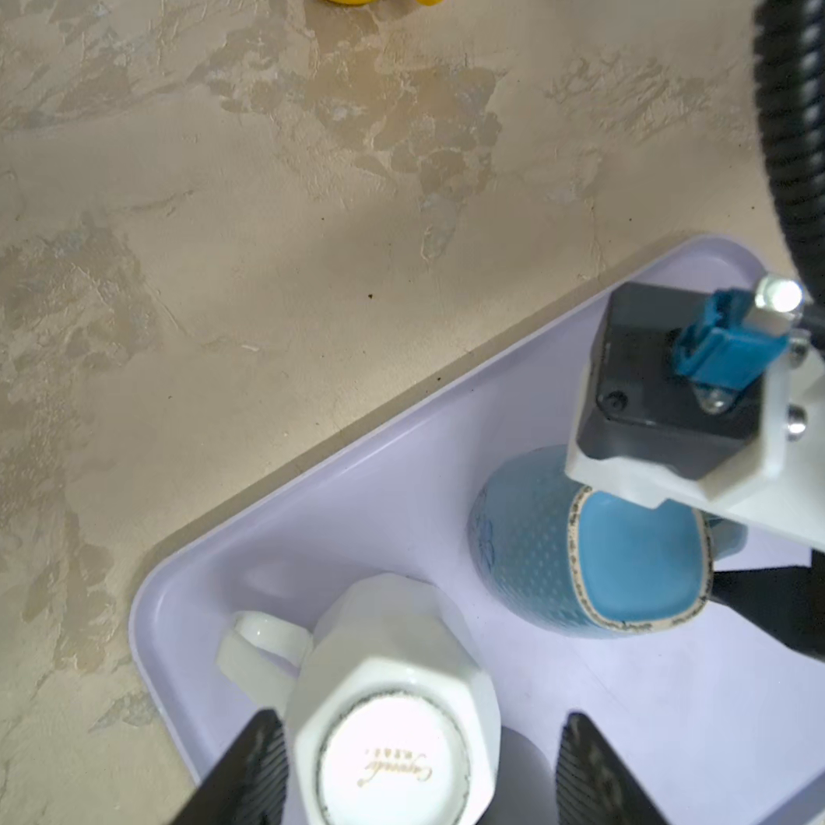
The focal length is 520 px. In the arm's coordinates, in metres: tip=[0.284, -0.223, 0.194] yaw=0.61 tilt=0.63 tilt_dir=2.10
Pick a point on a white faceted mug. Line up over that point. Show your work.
White faceted mug: at (386, 705)
Where the gripper would land: (419, 662)
Error right in the picture: about -0.010 m
Error up in the picture: about -0.010 m
Picture right, in the arm's axes = (cos(yaw), sin(yaw)) = (cos(0.61), sin(0.61)) = (0.820, 0.573)
Picture up, in the arm's axes = (-sin(yaw), cos(yaw)) = (-0.573, 0.820)
Move = error right * picture right + error up * picture up = -0.010 * (0.820, 0.573) + (-0.010) * (-0.573, 0.820) = (-0.002, -0.014) m
Goal = tip + move = (0.284, -0.223) + (-0.002, -0.014) = (0.282, -0.237) m
Distance to move = sqrt((-0.002)^2 + (-0.014)^2) = 0.014 m
Already lined up (within 0.02 m)? 0.014 < 0.02, so yes
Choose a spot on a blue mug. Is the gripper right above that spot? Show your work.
Blue mug: at (598, 566)
Where the gripper would land: (419, 662)
Error right in the picture: about 0.061 m
Error up in the picture: about 0.026 m
Picture right, in the arm's axes = (cos(yaw), sin(yaw)) = (cos(0.61), sin(0.61)) = (0.820, 0.573)
Picture up, in the arm's axes = (-sin(yaw), cos(yaw)) = (-0.573, 0.820)
Move = error right * picture right + error up * picture up = 0.061 * (0.820, 0.573) + 0.026 * (-0.573, 0.820) = (0.035, 0.056) m
Goal = tip + move = (0.284, -0.223) + (0.035, 0.056) = (0.319, -0.167) m
Distance to move = sqrt(0.035^2 + 0.056^2) = 0.066 m
Lined up (within 0.02 m)? 0.066 >= 0.02, so no
